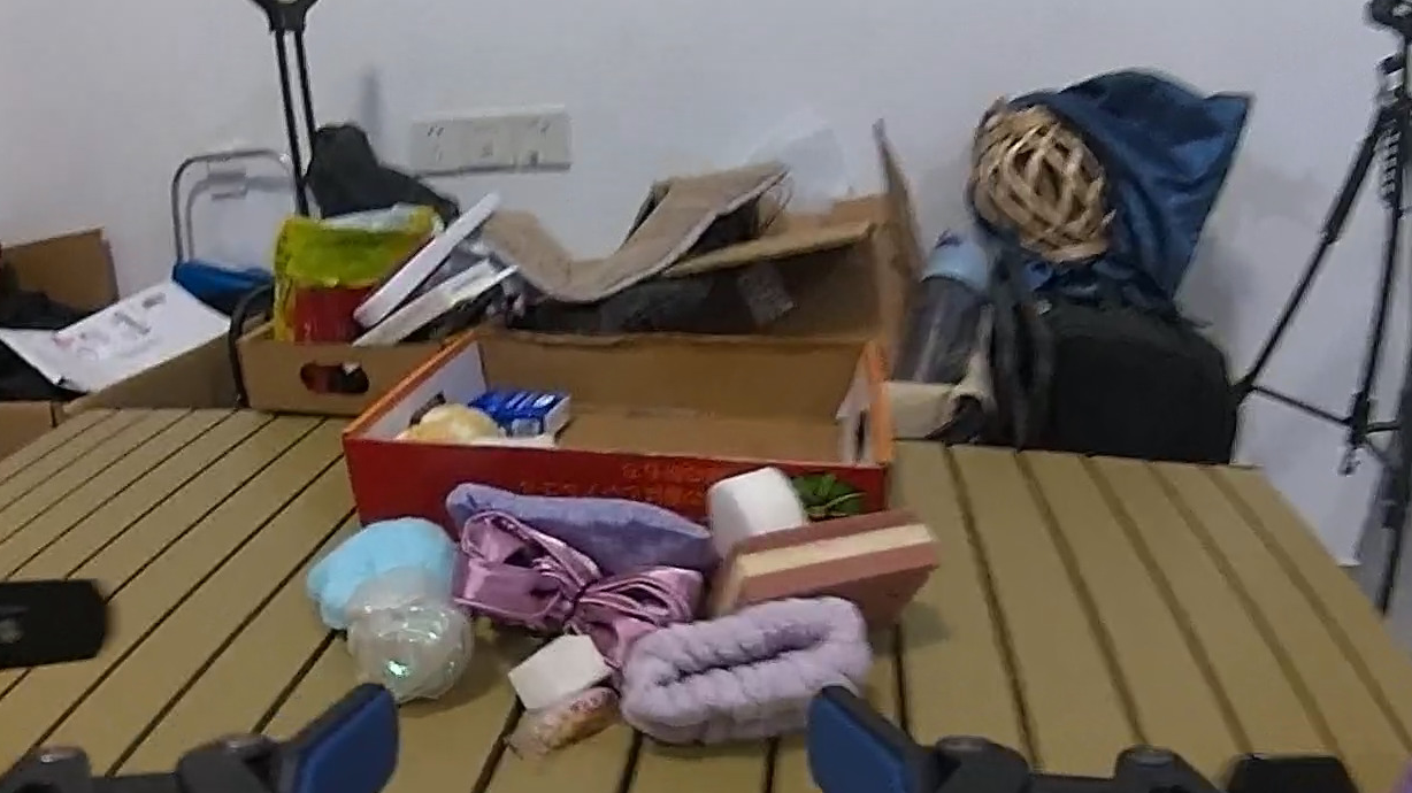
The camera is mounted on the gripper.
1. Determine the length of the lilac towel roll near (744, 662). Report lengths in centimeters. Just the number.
10.3
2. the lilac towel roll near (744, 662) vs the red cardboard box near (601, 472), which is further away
red cardboard box
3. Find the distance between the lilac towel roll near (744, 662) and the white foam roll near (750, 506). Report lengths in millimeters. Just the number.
91
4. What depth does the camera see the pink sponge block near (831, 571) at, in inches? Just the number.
14.1
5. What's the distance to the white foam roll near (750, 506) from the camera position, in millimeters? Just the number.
402
